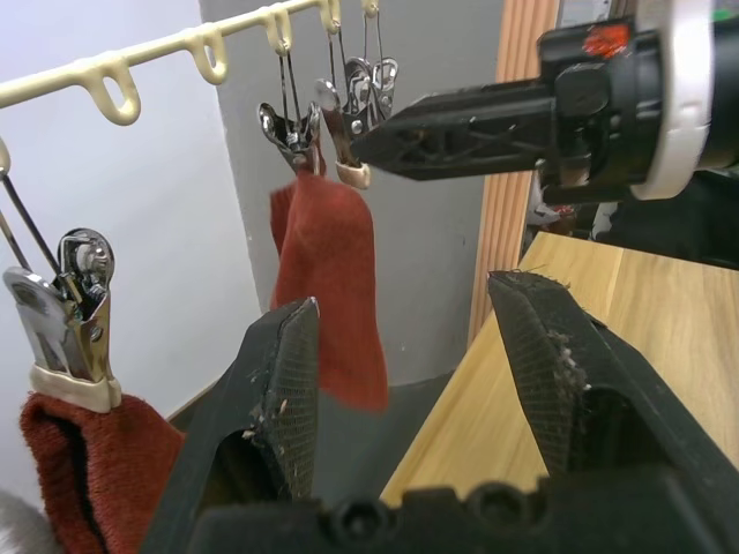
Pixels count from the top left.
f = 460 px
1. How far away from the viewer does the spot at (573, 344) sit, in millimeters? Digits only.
71
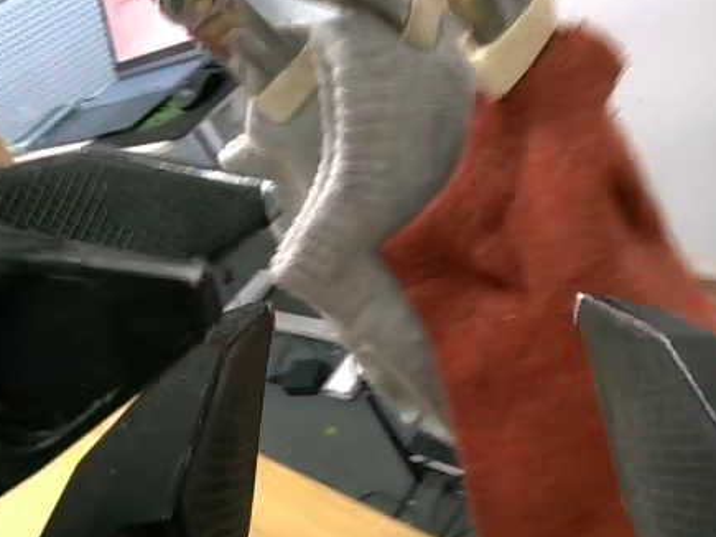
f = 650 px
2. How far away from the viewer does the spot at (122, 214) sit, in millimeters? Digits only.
114
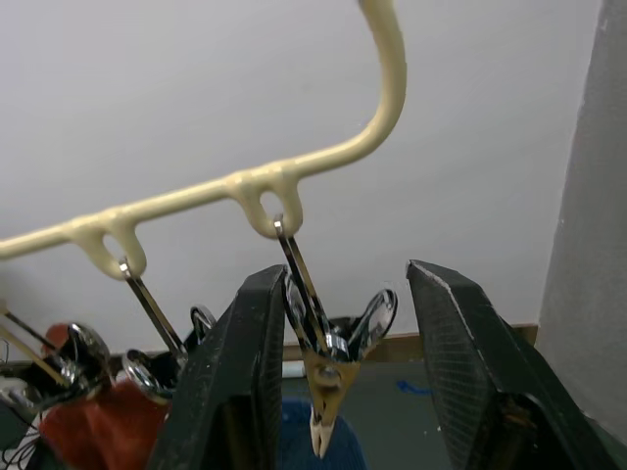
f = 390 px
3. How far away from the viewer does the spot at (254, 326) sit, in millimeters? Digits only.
72
